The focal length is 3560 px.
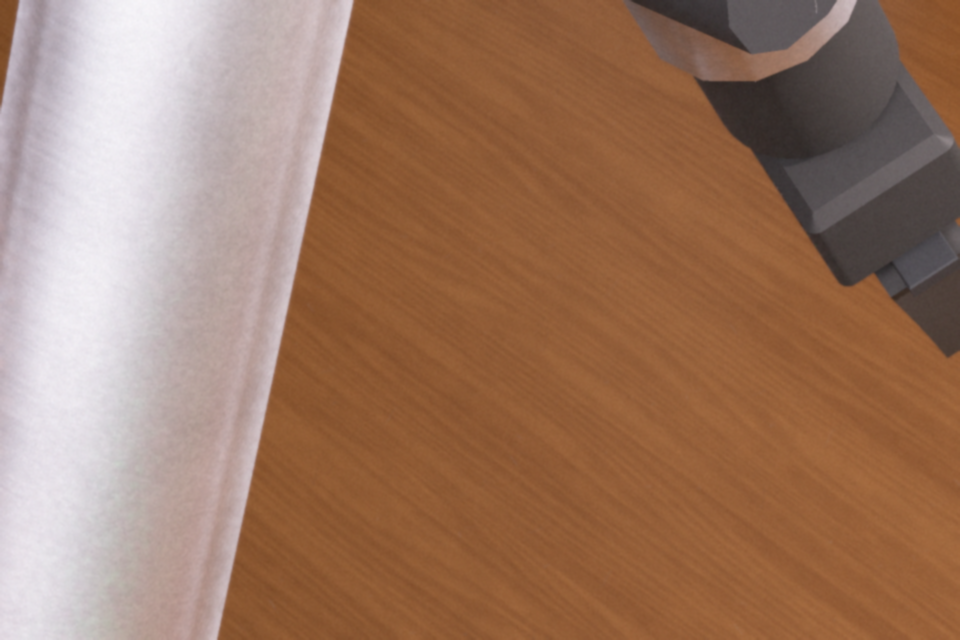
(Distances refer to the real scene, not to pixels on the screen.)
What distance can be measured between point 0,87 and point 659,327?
21.88 inches

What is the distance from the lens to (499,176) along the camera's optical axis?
2.62 meters

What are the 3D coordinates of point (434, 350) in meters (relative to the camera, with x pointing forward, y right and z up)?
(2.472, -0.032, -0.021)

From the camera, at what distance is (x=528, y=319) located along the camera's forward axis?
2.50 meters

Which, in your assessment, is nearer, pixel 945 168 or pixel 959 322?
pixel 945 168

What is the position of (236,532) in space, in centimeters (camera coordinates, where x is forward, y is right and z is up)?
(70.4, -4.8, -4.2)

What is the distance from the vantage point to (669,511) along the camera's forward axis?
2353 millimetres

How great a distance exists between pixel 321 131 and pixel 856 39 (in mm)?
262

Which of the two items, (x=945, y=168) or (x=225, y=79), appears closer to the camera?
(x=225, y=79)

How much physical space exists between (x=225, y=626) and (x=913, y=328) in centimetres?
56.0

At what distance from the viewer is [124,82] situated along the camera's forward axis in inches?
25.23

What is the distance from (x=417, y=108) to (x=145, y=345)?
2.03 metres

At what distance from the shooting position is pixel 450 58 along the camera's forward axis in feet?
8.98

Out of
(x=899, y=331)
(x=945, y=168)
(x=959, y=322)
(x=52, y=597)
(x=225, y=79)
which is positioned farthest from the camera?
(x=899, y=331)

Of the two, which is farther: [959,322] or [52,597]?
[959,322]

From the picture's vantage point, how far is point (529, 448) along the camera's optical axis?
2397 mm

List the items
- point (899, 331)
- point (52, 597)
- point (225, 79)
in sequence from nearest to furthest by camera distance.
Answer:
1. point (225, 79)
2. point (52, 597)
3. point (899, 331)

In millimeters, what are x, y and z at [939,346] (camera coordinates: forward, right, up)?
(1026, 132, -8)

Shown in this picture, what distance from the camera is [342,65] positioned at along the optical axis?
272.6cm

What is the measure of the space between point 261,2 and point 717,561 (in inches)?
67.20

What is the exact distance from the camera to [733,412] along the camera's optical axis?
7.976 feet

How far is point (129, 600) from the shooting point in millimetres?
688

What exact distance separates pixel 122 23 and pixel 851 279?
0.35 metres
